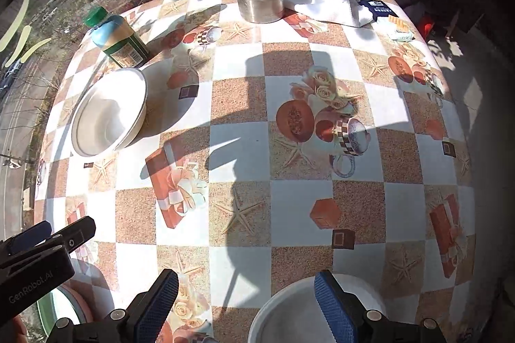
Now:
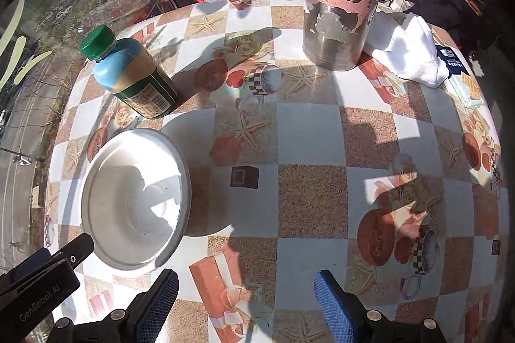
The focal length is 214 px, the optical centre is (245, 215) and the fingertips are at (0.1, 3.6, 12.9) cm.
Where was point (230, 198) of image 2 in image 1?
[177, 106]
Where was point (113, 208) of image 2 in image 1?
[95, 131]
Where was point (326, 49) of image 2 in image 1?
[252, 9]
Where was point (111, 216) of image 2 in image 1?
[93, 135]
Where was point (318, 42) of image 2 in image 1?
[246, 5]
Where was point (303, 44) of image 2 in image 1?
[239, 10]
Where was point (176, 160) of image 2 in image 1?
[142, 80]
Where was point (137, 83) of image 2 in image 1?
[120, 41]
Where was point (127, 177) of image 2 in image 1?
[108, 108]
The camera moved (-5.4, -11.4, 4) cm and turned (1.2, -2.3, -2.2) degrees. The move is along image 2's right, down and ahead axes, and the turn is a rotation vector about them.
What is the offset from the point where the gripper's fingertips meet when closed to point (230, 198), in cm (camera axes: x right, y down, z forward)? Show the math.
Match in image 1: (177, 106)
Lens distortion: too large to triangulate
Depth by eye ~ 18.9 cm
Right of the camera = (x - centre x) * depth / focal length = (230 - 245) * 18.9 / 214 = -1.3 cm
Down from the camera = (y - centre y) * depth / focal length = (198 - 215) * 18.9 / 214 = -1.5 cm
Offset = (right, down, depth) - fingertips = (-1.3, -1.5, 18.9) - (0.1, 3.6, 12.9) = (-1.4, -5.1, 6.0) cm
Is that point where the fingertips would close? no
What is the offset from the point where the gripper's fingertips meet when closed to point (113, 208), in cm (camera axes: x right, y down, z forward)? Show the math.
Match in image 1: (95, 131)
Lens distortion: too large to triangulate
Depth by eye ~ 19.4 cm
Right of the camera ~ -13.8 cm
Down from the camera ~ -0.7 cm
Offset = (right, down, depth) - fingertips = (-13.8, -0.7, 19.4) - (0.1, 3.6, 12.9) = (-13.9, -4.3, 6.5) cm
Is that point where the fingertips would close? no
